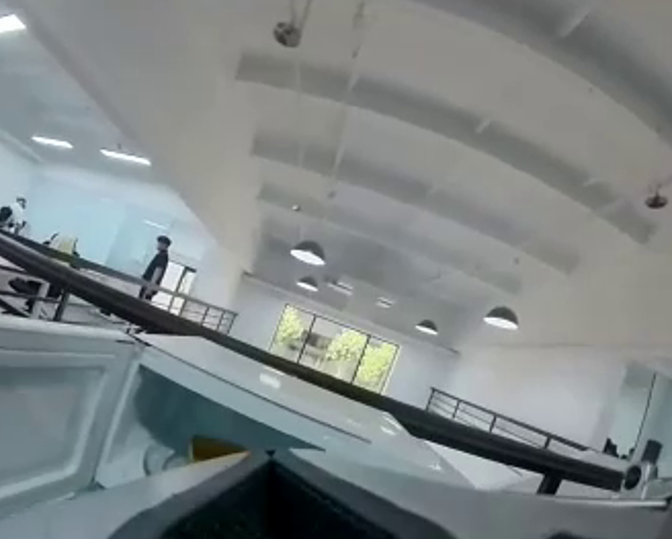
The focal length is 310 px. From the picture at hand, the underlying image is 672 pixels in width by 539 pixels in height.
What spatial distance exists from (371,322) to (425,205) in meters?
2.918

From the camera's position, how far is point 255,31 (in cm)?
263.0

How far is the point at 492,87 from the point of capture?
2.728 meters

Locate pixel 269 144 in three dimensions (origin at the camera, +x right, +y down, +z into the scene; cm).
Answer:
(-94.9, -191.8, 449.6)

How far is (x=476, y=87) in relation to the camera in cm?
280.4

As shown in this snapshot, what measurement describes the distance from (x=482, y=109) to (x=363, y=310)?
446.0 centimetres

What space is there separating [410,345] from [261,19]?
625.4 cm

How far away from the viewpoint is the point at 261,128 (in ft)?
13.583

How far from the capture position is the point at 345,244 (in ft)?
20.345

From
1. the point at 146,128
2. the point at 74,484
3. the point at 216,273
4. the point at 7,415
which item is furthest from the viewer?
the point at 216,273

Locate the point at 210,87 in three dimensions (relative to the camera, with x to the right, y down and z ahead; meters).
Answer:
(-1.244, -1.984, 2.887)

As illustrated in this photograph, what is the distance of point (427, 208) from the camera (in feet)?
15.082

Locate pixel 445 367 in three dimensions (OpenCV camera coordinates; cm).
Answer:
(250.8, 214.4, 677.4)

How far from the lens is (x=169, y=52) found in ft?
6.893

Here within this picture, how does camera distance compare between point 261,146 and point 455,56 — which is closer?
point 455,56

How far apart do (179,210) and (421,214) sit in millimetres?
3824

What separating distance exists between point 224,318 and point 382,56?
15.354ft

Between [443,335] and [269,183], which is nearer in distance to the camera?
[269,183]

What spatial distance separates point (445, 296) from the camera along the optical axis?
20.935 feet

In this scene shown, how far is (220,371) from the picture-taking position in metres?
0.366

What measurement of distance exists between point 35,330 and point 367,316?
657.3 cm

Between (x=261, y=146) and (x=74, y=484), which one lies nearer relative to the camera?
(x=74, y=484)

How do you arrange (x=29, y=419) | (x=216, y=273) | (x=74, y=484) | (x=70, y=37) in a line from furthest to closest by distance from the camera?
(x=216, y=273), (x=70, y=37), (x=74, y=484), (x=29, y=419)
